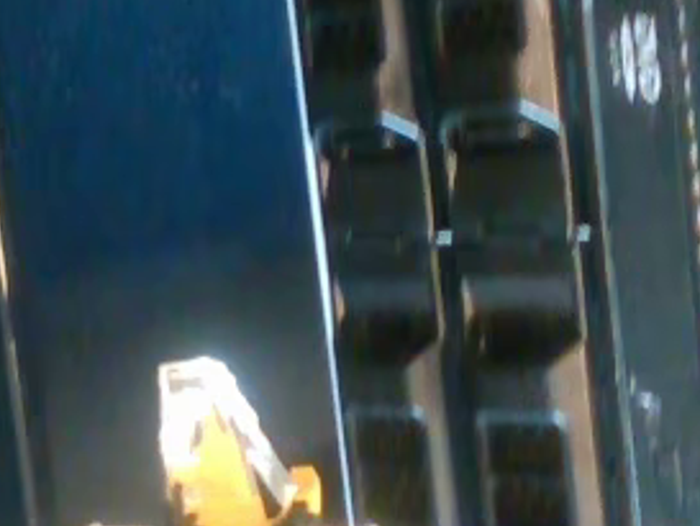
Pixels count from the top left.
**Question:** Depth reading at pixel (185, 147)?
**Answer:** Its depth is about 32.7cm.

**Question:** How far off is pixel (26, 42) from whoever took this picture?
**Answer:** That's 34.9cm.

**Question:** How far does the camera sit from pixel (157, 6)?
**Answer:** Roughly 32.5cm from the viewpoint.

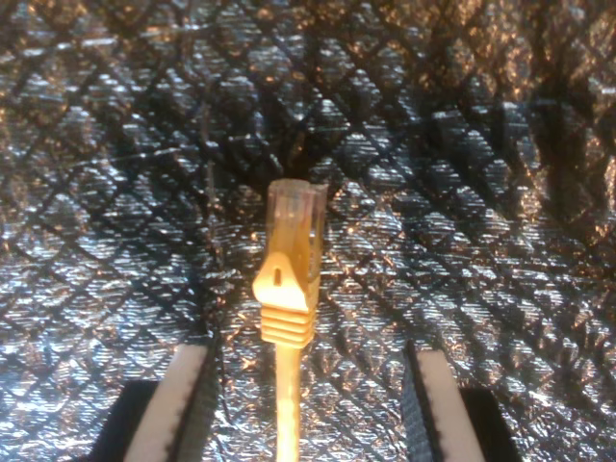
**Question:** Depth reading at the black quilted mat at (462, 192)?
**Answer:** Its depth is about 13.3cm.

**Question:** How far off is pixel (577, 218) from whoever took this picture?
**Answer:** That's 13.9cm.

**Question:** How far does the camera sit from pixel (389, 119)?
**Answer:** Roughly 12.4cm from the viewpoint.

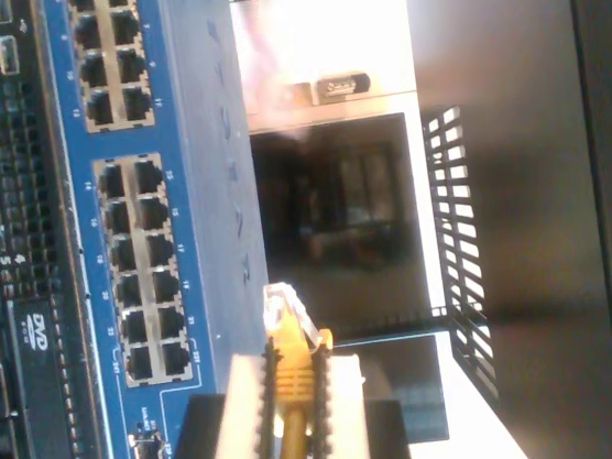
**Question:** Depth reading at the blue network switch at (199, 184)?
**Answer:** Its depth is about 27.0cm.

**Question:** How far off is pixel (127, 62) from whoever took this picture?
**Answer:** That's 25.0cm.

**Question:** How far does the camera sit from pixel (570, 162)?
**Answer:** Roughly 27.4cm from the viewpoint.

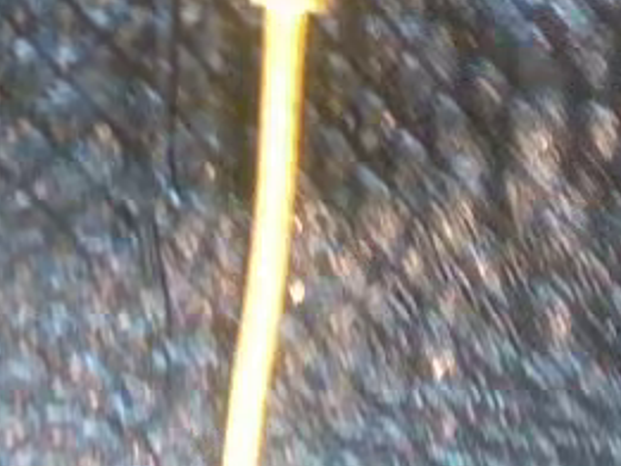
**Question:** Depth reading at pixel (339, 315)?
**Answer:** Its depth is about 24.7cm.

**Question:** How far off is pixel (503, 436) from whoever took this picture?
**Answer:** That's 25.8cm.

**Question:** How far does the camera sit from pixel (46, 22)?
**Answer:** Roughly 22.5cm from the viewpoint.

